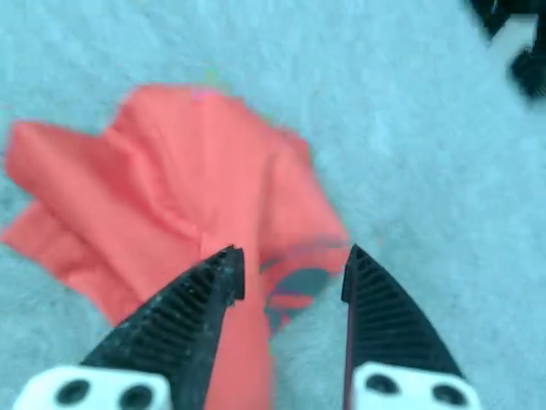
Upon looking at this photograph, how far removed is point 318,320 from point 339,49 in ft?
0.554

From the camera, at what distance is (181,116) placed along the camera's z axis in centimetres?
20.3

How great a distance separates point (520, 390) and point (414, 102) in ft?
0.781

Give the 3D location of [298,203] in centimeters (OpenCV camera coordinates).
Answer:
(1.7, 0.2, 22.1)

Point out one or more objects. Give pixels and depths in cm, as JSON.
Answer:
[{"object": "red shirt", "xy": [180, 189], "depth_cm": 20.2}]

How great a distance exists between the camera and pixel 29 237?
0.193 meters

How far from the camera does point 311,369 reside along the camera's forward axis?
9.80 inches

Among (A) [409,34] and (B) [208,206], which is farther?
(A) [409,34]

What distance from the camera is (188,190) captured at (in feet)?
0.666

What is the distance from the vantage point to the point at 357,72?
24.1cm

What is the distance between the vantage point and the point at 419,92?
0.253 metres

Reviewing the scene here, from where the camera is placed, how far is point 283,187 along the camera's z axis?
8.58 inches

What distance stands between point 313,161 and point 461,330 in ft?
0.542

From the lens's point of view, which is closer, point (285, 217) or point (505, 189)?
point (285, 217)

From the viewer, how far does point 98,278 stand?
202 millimetres

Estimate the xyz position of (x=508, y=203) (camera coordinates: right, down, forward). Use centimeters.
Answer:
(17.1, 0.3, 27.9)

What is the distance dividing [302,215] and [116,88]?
12.1 cm

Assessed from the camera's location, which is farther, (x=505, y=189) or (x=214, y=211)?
(x=505, y=189)
